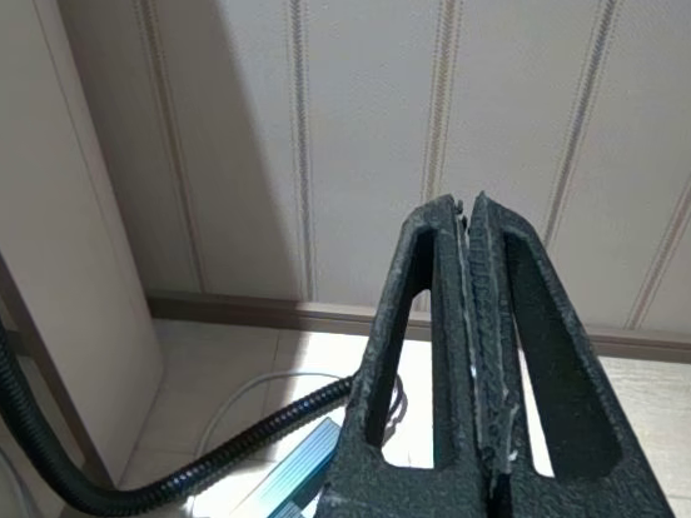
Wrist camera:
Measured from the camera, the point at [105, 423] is 0.769 m away.
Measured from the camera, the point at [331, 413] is 0.899 m away.
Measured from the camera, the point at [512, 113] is 0.702 m away.
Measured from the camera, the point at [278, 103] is 0.738 m away.
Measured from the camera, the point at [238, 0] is 0.662 m away.
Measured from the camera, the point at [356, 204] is 0.826 m away.
